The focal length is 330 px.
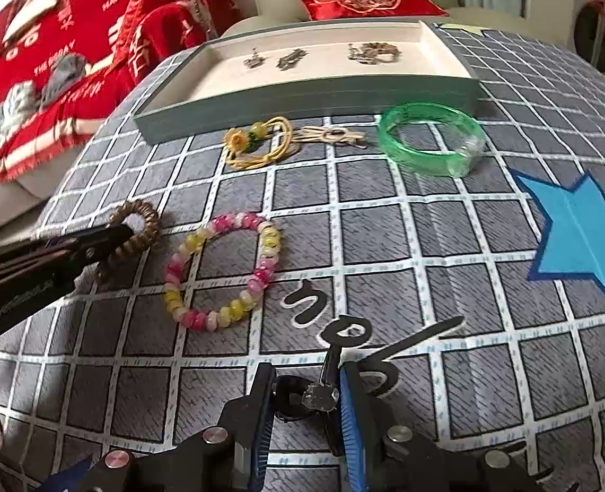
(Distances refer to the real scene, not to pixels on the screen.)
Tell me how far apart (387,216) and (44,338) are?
23.8cm

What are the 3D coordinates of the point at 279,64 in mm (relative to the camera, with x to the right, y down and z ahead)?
(-25, -198, 315)

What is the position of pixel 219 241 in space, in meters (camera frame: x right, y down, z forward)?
(-0.047, -0.003, 0.183)

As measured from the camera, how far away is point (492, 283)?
138mm

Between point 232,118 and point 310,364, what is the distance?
0.21 metres

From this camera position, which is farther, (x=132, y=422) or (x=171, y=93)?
(x=171, y=93)

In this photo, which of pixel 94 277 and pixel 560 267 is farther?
pixel 94 277

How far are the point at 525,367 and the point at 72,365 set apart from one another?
24.0 centimetres

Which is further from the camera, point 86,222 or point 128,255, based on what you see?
point 86,222

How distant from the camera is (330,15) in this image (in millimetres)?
769

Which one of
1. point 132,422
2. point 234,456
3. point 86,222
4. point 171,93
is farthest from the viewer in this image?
point 171,93

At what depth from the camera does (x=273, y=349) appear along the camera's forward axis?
0.14 meters

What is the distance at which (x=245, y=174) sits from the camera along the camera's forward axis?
0.708 ft

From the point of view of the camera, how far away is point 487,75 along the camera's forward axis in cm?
27.8

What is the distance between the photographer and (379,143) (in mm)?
208

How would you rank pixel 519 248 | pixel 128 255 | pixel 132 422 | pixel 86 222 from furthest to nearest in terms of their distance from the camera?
pixel 86 222 → pixel 128 255 → pixel 519 248 → pixel 132 422

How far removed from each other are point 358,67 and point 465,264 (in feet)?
0.81

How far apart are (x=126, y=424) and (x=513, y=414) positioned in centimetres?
17.6

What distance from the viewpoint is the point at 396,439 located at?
0.214ft

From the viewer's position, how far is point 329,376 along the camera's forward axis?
116mm

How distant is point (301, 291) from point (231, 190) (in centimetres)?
9.3

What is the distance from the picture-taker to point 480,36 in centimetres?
37.5

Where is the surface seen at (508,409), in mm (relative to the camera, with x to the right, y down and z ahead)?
(85, 64, 102)
